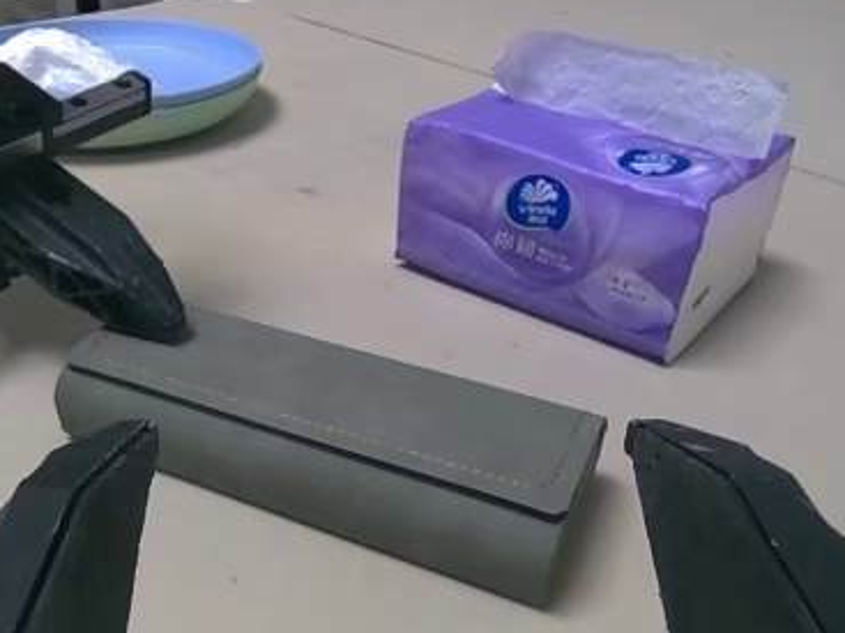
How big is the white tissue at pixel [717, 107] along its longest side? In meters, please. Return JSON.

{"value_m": 0.106}

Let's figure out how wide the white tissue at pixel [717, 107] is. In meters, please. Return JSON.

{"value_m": 0.027}

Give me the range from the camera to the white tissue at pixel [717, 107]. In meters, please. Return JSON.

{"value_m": 0.323}

